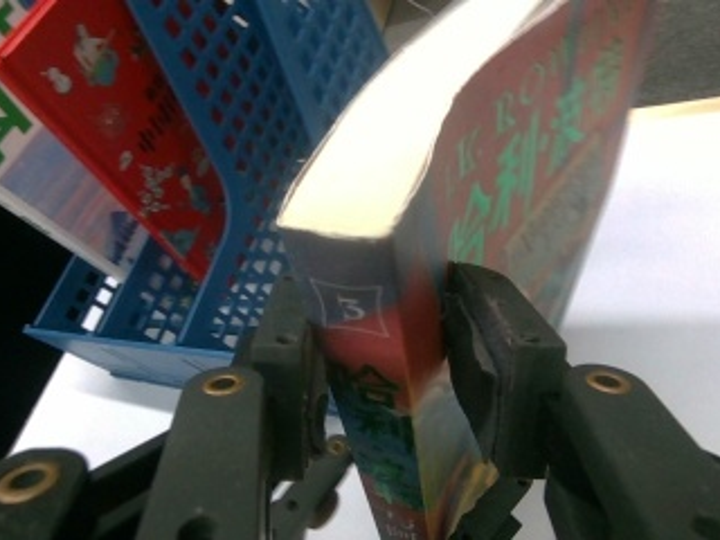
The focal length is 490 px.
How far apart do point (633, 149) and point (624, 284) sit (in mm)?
110

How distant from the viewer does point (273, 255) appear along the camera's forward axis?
38.3 cm

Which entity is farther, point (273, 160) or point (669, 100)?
point (669, 100)

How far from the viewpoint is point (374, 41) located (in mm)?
353

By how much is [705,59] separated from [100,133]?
54.77 inches

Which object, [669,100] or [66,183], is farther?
[669,100]

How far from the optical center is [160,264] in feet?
1.26

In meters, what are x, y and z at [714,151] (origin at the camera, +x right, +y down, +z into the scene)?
(0.231, -0.077, 0.324)

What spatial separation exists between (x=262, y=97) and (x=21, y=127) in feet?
0.53

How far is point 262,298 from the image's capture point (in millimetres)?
370

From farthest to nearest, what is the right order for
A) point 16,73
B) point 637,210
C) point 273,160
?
point 273,160, point 637,210, point 16,73

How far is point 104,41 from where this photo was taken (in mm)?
268

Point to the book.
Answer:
(498, 212)

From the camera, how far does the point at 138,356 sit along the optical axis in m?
0.33

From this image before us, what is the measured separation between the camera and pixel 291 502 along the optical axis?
154 millimetres

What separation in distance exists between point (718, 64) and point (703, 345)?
1.22 m

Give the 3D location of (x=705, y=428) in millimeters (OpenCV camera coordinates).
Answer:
(172, 79, 248)

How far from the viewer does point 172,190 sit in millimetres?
339
